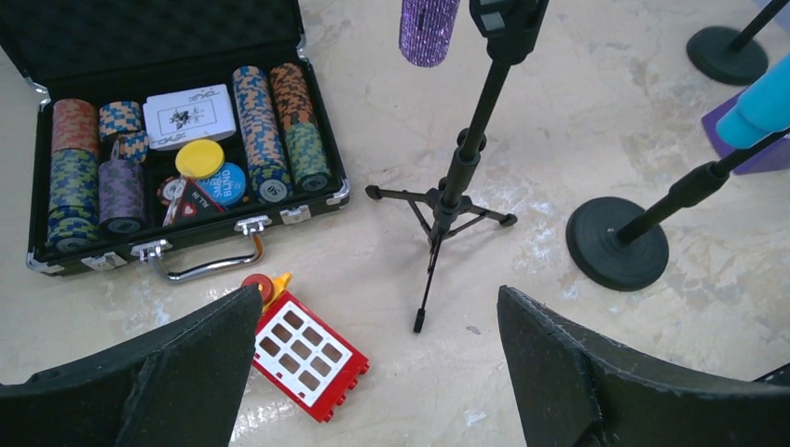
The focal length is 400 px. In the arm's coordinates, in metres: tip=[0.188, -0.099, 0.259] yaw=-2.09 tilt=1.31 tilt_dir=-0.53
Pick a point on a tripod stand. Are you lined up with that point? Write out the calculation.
Tripod stand: at (509, 19)
Where the gripper would land if lowered vertically: (377, 375)
Gap right in the picture ≈ 0.055 m
Gap up in the picture ≈ 0.120 m
Picture right, in the arm's axes = (cos(yaw), sin(yaw)) = (cos(-2.09), sin(-2.09)) = (-0.496, -0.868)
Picture up, in the arm's axes = (-sin(yaw), cos(yaw)) = (0.868, -0.496)
Move = gap right × picture right + gap up × picture up = 0.055 × (-0.496, -0.868) + 0.120 × (0.868, -0.496) = (0.077, -0.107) m
New position = tip + move = (0.188, -0.099) + (0.077, -0.107) = (0.265, -0.206) m
Distance to move = √(0.077² + (-0.107)²) = 0.132 m
Lined up (within 0.02 m)? 0.132 ≥ 0.02, so no
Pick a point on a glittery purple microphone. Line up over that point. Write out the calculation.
Glittery purple microphone: at (420, 23)
Where the gripper would land if lowered vertically: (377, 375)
Gap right in the picture ≈ 0.022 m
Gap up in the picture ≈ 0.197 m
Picture right, in the arm's axes = (cos(yaw), sin(yaw)) = (cos(-2.09), sin(-2.09)) = (-0.496, -0.868)
Picture up, in the arm's axes = (-sin(yaw), cos(yaw)) = (0.868, -0.496)
Move = gap right × picture right + gap up × picture up = 0.022 × (-0.496, -0.868) + 0.197 × (0.868, -0.496) = (0.160, -0.117) m
New position = tip + move = (0.188, -0.099) + (0.160, -0.117) = (0.348, -0.216) m
Distance to move = √(0.160² + (-0.117)²) = 0.198 m
Lined up before the move (within 0.02 m)? 0.198 ≥ 0.02, so no
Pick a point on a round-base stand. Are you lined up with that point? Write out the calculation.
Round-base stand: at (623, 265)
Where the gripper would land if lowered vertically: (377, 375)
Gap right in the picture ≈ 0.257 m
Gap up in the picture ≈ 0.109 m
Picture right, in the arm's axes = (cos(yaw), sin(yaw)) = (cos(-2.09), sin(-2.09)) = (-0.496, -0.868)
Picture up, in the arm's axes = (-sin(yaw), cos(yaw)) = (0.868, -0.496)
Move = gap right × picture right + gap up × picture up = 0.257 × (-0.496, -0.868) + 0.109 × (0.868, -0.496) = (-0.033, -0.277) m
New position = tip + move = (0.188, -0.099) + (-0.033, -0.277) = (0.155, -0.376) m
Distance to move = √((-0.033)² + (-0.277)²) = 0.279 m
Lined up (within 0.02 m)? 0.279 ≥ 0.02, so no
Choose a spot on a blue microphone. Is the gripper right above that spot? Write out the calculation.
Blue microphone: at (758, 116)
Where the gripper would land if lowered vertically: (377, 375)
Gap right in the picture ≈ 0.216 m
Gap up in the picture ≈ 0.115 m
Picture right, in the arm's axes = (cos(yaw), sin(yaw)) = (cos(-2.09), sin(-2.09)) = (-0.496, -0.868)
Picture up, in the arm's axes = (-sin(yaw), cos(yaw)) = (0.868, -0.496)
Move = gap right × picture right + gap up × picture up = 0.216 × (-0.496, -0.868) + 0.115 × (0.868, -0.496) = (-0.007, -0.245) m
New position = tip + move = (0.188, -0.099) + (-0.007, -0.245) = (0.181, -0.344) m
Distance to move = √((-0.007)² + (-0.245)²) = 0.245 m
Lined up (within 0.02 m)? 0.245 ≥ 0.02, so no
